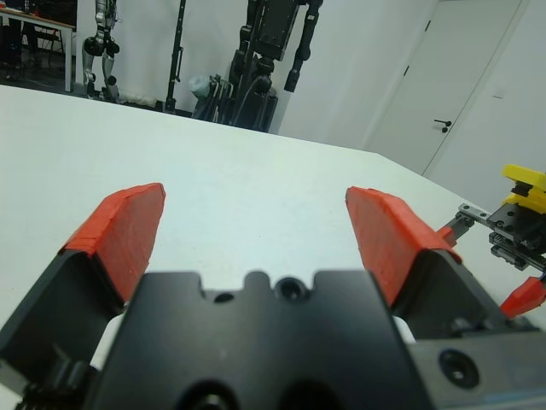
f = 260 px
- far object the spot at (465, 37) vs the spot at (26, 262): The spot at (465, 37)
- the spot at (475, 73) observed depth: 2.77 m
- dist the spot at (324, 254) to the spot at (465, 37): 4.06 m
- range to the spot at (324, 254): 0.28 m
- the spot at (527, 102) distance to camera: 2.34 m
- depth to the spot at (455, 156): 2.90 m
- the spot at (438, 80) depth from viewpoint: 3.14 m
